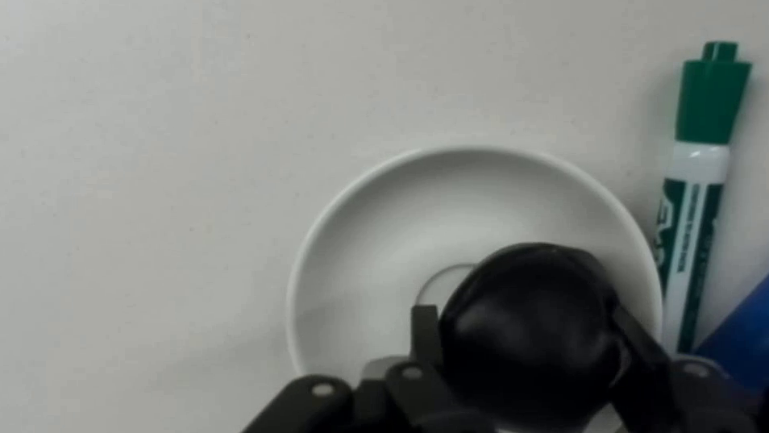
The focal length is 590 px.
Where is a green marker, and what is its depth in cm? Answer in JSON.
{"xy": [715, 77], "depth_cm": 16.5}
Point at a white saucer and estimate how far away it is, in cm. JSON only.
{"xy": [457, 201], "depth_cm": 18.4}
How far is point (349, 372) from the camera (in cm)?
19.7
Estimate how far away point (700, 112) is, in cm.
16.8
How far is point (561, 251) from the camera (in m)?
0.162
